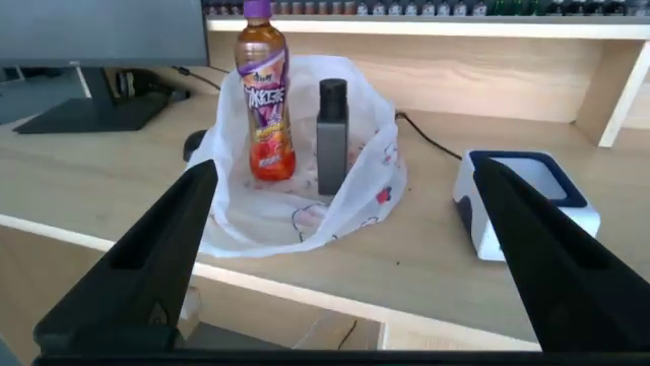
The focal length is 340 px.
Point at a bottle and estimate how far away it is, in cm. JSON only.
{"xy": [260, 47], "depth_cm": 38.8}
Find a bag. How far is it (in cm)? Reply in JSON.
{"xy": [274, 215], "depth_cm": 40.0}
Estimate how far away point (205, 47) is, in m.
0.649
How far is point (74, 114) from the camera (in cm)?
69.2
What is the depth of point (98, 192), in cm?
46.3
